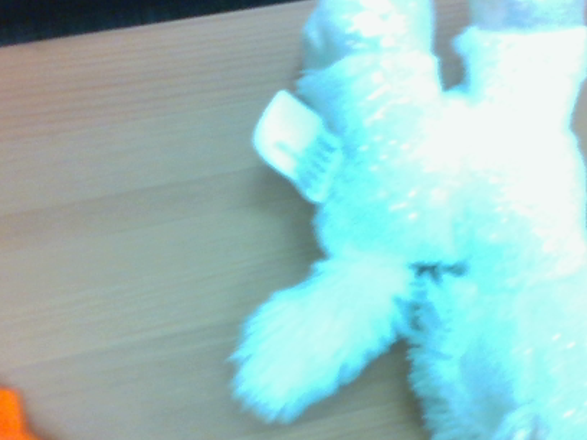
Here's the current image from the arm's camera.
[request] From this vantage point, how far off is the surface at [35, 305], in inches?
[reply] 12.2
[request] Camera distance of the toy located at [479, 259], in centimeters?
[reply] 26.4
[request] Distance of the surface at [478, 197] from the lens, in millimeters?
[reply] 263
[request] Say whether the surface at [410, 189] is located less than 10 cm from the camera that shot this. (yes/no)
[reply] No.
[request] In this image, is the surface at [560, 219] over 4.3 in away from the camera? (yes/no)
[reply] Yes.
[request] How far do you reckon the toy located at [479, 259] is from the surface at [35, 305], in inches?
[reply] 6.1
